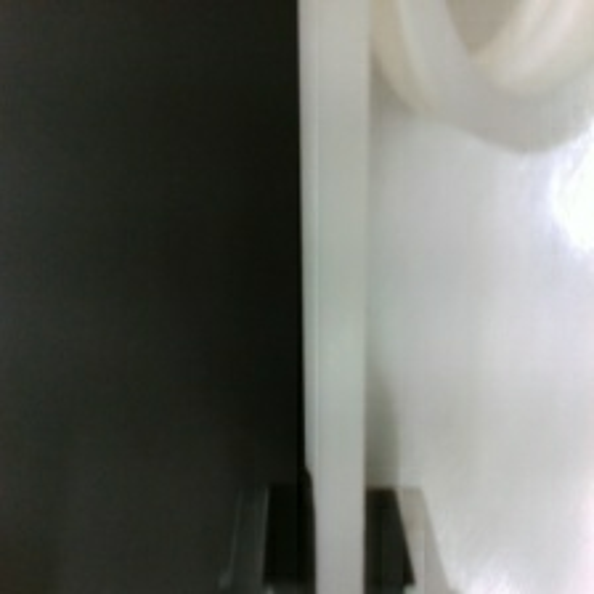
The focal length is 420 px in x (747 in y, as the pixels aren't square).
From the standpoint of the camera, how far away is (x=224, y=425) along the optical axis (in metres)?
0.104

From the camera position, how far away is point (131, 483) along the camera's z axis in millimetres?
106

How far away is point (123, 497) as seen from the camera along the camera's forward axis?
106mm

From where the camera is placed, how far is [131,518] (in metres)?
0.107

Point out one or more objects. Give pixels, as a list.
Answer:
- white panel (478, 319)
